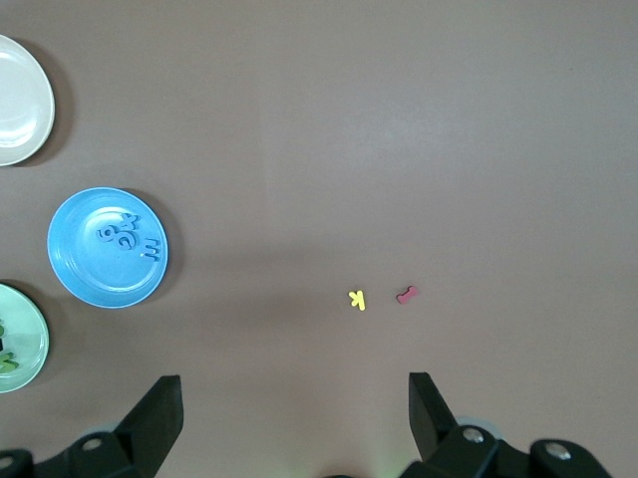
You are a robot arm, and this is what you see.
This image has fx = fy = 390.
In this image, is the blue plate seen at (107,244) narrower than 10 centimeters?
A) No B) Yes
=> A)
